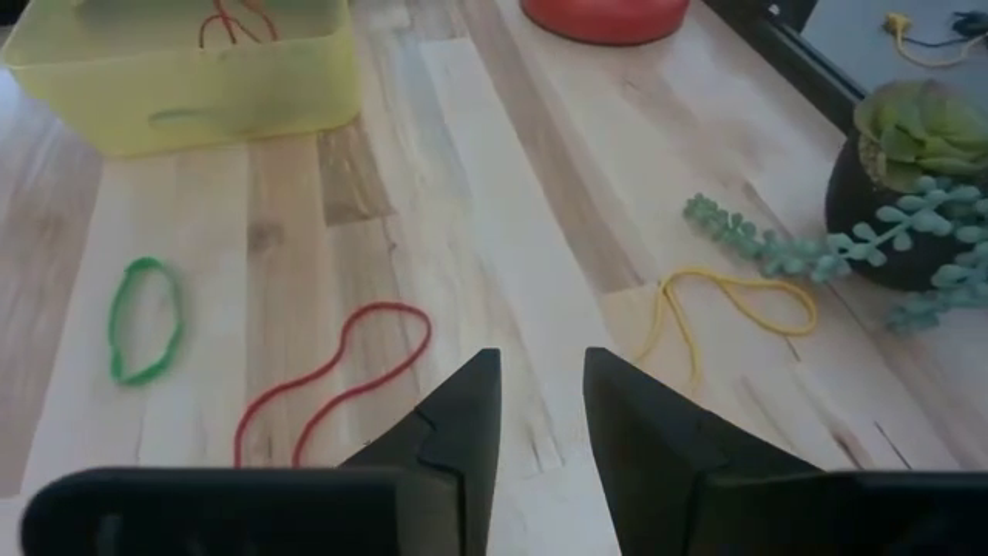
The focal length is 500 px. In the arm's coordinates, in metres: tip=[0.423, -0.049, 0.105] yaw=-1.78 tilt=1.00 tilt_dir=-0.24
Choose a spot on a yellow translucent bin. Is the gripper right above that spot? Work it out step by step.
Yellow translucent bin: at (152, 93)
Going straight down, the gripper lands at: (511, 502)
Error right in the picture ≈ -0.205 m
Error up in the picture ≈ 0.207 m
Picture right, in the arm's axes = (cos(yaw), sin(yaw)) = (cos(-1.78), sin(-1.78)) = (-0.208, -0.978)
Picture up, in the arm's axes = (-sin(yaw), cos(yaw)) = (0.978, -0.208)
Move = error right * picture right + error up * picture up = -0.205 * (-0.208, -0.978) + 0.207 * (0.978, -0.208) = (0.245, 0.157) m
Target = tip + move = (0.423, -0.049) + (0.245, 0.157) = (0.668, 0.108) m
Distance to move = sqrt(0.245^2 + 0.157^2) = 0.291 m
Lined up (within 0.02 m)? 0.291 >= 0.02, so no
